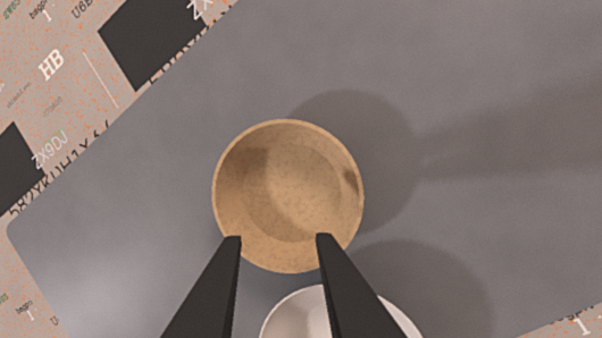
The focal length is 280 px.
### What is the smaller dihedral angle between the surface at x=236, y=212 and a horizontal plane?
63°.

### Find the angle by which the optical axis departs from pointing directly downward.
10°.

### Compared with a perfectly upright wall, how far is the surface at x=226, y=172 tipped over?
27°.

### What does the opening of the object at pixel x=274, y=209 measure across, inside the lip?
8.5 cm.

